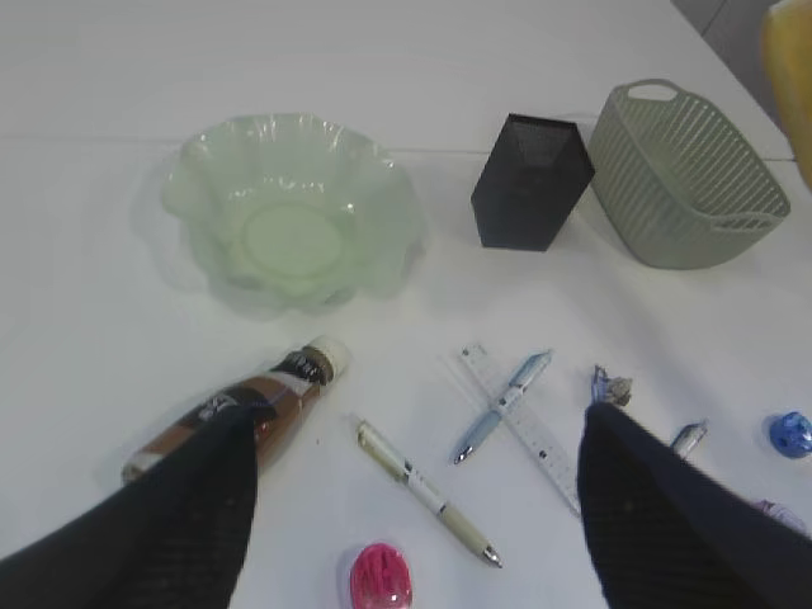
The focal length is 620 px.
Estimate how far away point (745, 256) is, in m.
0.722
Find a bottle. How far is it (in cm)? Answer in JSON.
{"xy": [283, 393], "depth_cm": 42.7}
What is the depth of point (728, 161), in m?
0.716
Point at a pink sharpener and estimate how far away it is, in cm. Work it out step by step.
Location: (378, 576)
Edge pixels: (350, 576), (409, 576)
Size in the image = 409 - 350 = 59 px
Real size: about 3.7 cm
Distance = focal length * real size / size in the image = 620 * 3.7 / 59 = 38.9 cm
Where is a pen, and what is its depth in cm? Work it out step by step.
Location: (373, 443)
Edge pixels: (358, 428), (500, 567)
Size in the image = sqrt((500 - 358)^2 + (567 - 428)^2) = 199 px
Real size: about 13.8 cm
Distance = focal length * real size / size in the image = 620 * 13.8 / 199 = 43.0 cm
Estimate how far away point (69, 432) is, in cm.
42.3
